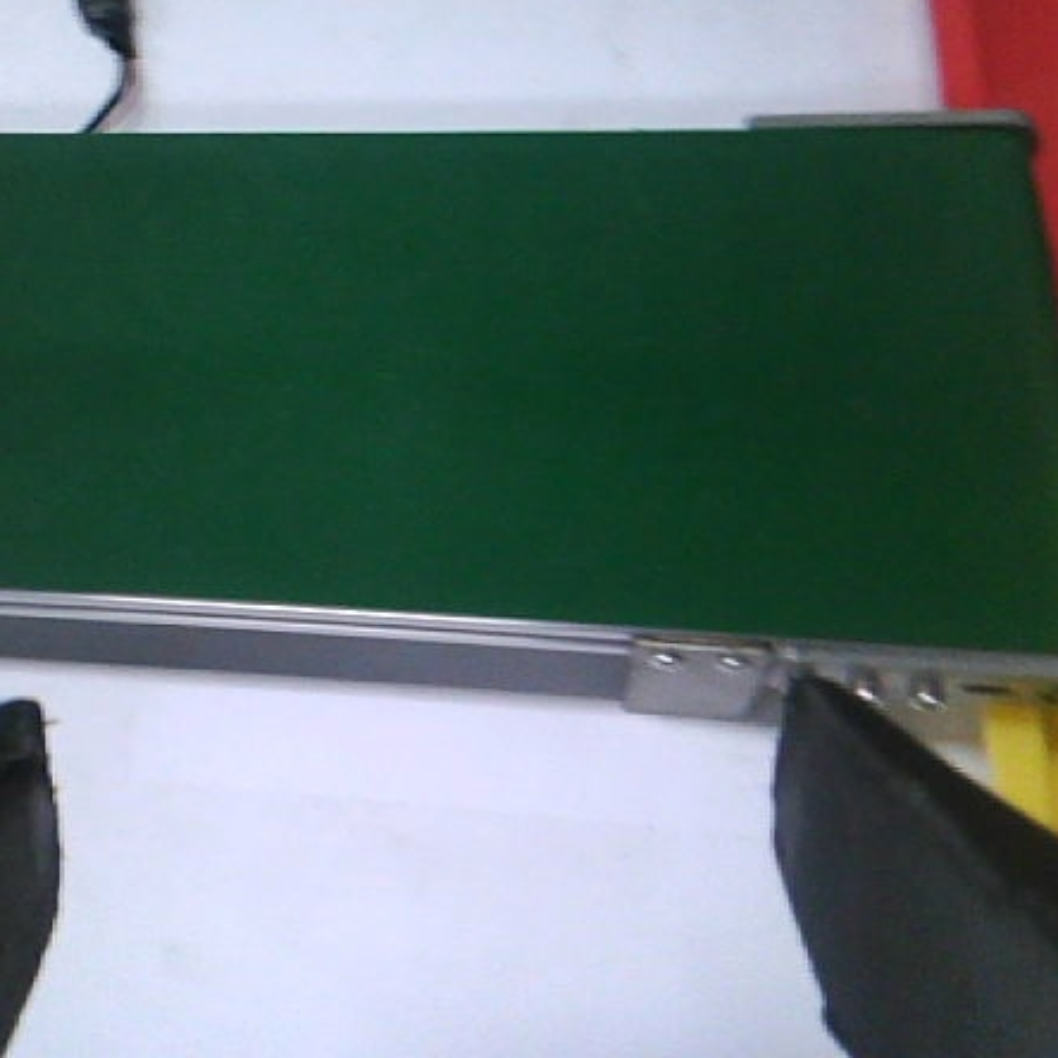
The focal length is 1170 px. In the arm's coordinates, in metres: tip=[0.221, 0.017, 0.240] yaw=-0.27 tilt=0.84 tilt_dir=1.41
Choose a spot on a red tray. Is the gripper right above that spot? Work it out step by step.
Red tray: at (1052, 3)
Going straight down, the gripper lands at: (542, 960)
Error right in the image ≈ 0.206 m
Error up in the image ≈ 0.316 m
Image right, in the arm's axes = (cos(yaw), sin(yaw)) = (cos(-0.27), sin(-0.27)) = (0.964, -0.267)
Image up, in the arm's axes = (-sin(yaw), cos(yaw)) = (0.267, 0.964)
Move = error right · image right + error up · image up = 0.206 · (0.964, -0.267) + 0.316 · (0.267, 0.964) = (0.283, 0.250) m
New position = tip + move = (0.221, 0.017) + (0.283, 0.250) = (0.504, 0.267) m
Distance to move = √(0.283² + 0.250²) = 0.378 m
Lined up (within 0.02 m)? 0.378 ≥ 0.02, so no
